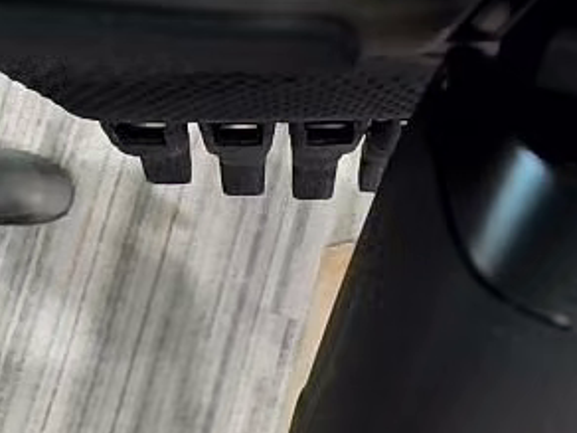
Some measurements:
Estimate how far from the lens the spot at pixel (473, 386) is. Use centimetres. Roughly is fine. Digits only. 7
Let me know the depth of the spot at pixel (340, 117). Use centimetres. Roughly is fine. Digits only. 11
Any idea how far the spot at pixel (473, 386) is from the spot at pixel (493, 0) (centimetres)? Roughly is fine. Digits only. 4
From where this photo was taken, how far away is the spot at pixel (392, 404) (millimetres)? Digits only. 79
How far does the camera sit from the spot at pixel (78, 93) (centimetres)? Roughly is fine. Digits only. 10
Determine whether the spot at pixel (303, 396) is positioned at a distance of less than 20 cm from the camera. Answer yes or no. Yes.
